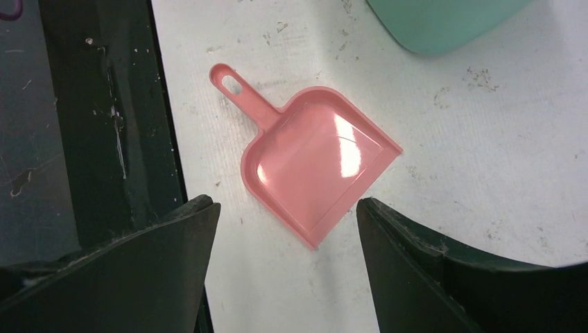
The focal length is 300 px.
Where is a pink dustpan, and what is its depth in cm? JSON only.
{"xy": [319, 152], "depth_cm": 33.5}
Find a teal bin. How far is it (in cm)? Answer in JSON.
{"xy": [431, 26], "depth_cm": 27.0}
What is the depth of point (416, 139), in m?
0.329
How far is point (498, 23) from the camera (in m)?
0.298
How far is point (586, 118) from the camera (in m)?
0.317
